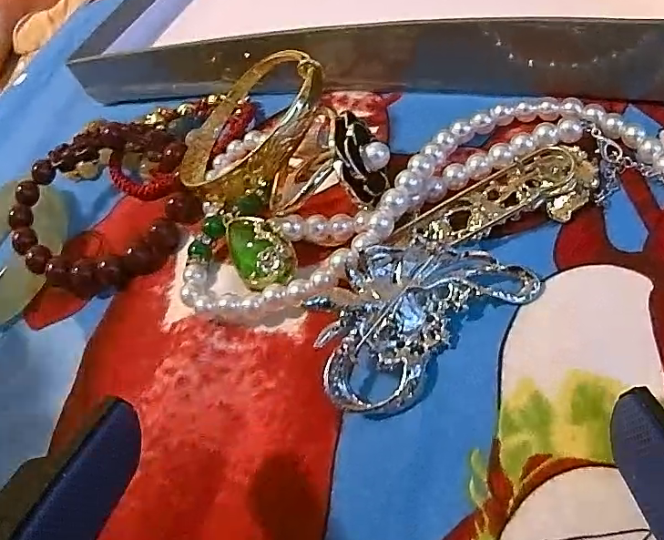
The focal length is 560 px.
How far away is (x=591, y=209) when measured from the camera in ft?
0.457

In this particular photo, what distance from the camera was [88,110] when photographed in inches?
11.48

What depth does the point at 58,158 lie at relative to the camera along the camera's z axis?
218 mm

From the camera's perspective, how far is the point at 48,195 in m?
0.230

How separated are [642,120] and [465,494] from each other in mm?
119

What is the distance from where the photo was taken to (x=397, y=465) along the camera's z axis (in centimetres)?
12.3

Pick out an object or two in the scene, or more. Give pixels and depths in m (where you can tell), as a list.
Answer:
- pearl necklace [465,162]
- green pendant [256,258]: 0.161 m
- gold bangle [256,130]
- silver brooch [420,321]: 0.135 m

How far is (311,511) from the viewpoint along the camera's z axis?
124 mm

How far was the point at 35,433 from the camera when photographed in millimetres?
174

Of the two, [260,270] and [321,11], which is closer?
[260,270]

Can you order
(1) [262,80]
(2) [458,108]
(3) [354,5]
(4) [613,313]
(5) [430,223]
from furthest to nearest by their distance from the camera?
1. (3) [354,5]
2. (1) [262,80]
3. (2) [458,108]
4. (5) [430,223]
5. (4) [613,313]

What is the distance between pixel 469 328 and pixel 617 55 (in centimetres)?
9.0

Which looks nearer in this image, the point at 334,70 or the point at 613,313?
the point at 613,313

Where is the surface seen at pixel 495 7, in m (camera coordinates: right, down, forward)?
(0.064, -0.105, 0.201)

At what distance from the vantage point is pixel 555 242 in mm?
139

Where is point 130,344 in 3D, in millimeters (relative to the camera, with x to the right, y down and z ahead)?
(-67, 25, 177)

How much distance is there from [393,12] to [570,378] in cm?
17.4

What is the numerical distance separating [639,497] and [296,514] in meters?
0.077
